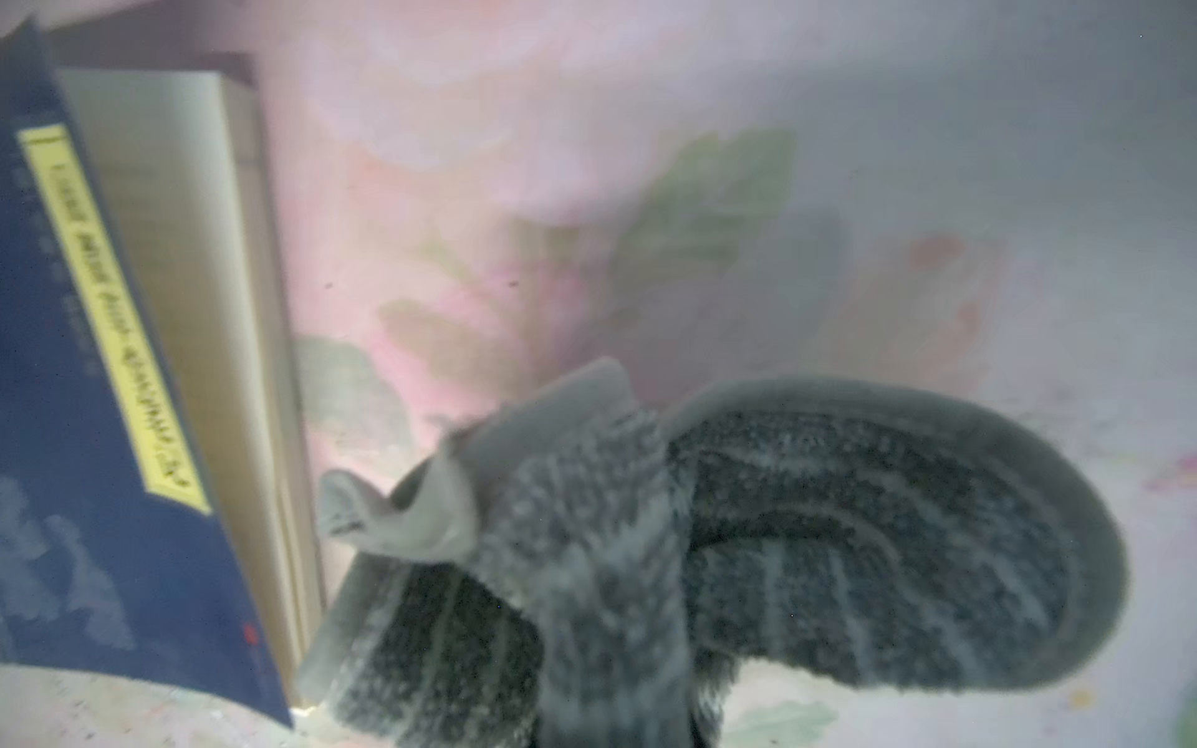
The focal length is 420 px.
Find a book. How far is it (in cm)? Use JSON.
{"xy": [159, 572], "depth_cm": 13.1}
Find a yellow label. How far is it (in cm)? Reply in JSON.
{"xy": [134, 375], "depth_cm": 10.6}
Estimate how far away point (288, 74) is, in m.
0.109
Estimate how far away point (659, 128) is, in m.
0.105
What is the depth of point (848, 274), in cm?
10.9
